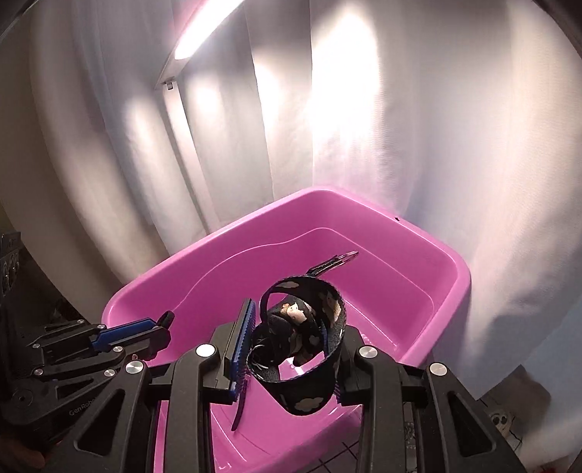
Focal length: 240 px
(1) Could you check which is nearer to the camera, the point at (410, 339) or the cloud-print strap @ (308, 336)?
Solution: the cloud-print strap @ (308, 336)
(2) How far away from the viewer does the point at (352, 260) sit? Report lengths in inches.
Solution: 13.5 inches
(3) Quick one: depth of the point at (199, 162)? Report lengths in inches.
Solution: 16.0 inches
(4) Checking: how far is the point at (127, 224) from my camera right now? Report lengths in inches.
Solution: 16.0 inches
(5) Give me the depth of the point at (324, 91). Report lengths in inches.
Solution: 9.8 inches
